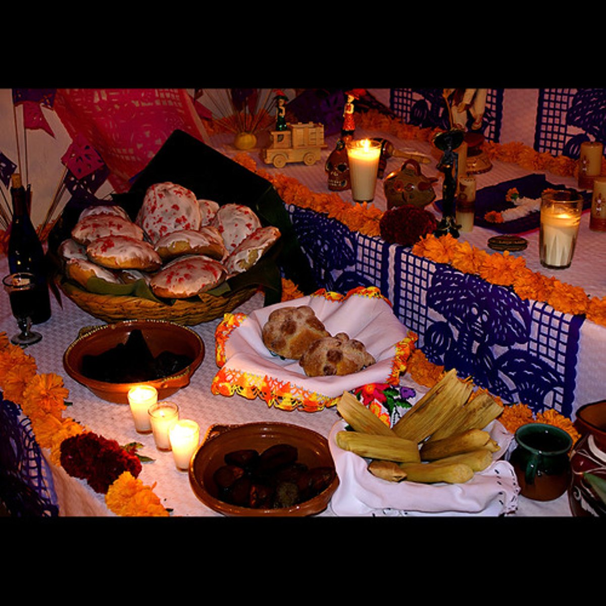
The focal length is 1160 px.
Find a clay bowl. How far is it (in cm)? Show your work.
Pixel: (259, 442)
Opposite edges: (190, 465), (333, 461)
Apparent size = sqrt((333 - 190)^2 + (465 - 461)^2) = 143 px
Actual size ≈ 21.8 cm
Distance = focal length * actual size / apparent size = 1160 * 21.8 / 143 = 176.8 cm
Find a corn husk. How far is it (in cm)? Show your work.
Pixel: (378, 446)
Opposite edges: (335, 439), (418, 454)
Apparent size = sqrt((418 - 335)^2 + (454 - 439)^2) = 84 px
Actual size ≈ 12.5 cm
Distance = focal length * actual size / apparent size = 1160 * 12.5 / 84 = 172.6 cm
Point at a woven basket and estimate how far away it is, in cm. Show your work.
Pixel: (155, 308)
Opposite edges: (66, 296), (249, 297)
Apparent size = sqrt((249 - 66)^2 + (297 - 296)^2) = 183 px
Actual size ≈ 33.2 cm
Distance = focal length * actual size / apparent size = 1160 * 33.2 / 183 = 210.4 cm
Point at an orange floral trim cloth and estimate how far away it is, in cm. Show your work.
Pixel: (291, 379)
Opposite edges: (216, 373), (412, 334)
Apparent size = sqrt((412 - 216)^2 + (373 - 334)^2) = 200 px
Actual size ≈ 33.7 cm
Distance = focal length * actual size / apparent size = 1160 * 33.7 / 200 = 195.5 cm
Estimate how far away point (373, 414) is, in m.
1.78
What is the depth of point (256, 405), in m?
1.99
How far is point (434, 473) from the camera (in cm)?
167.0
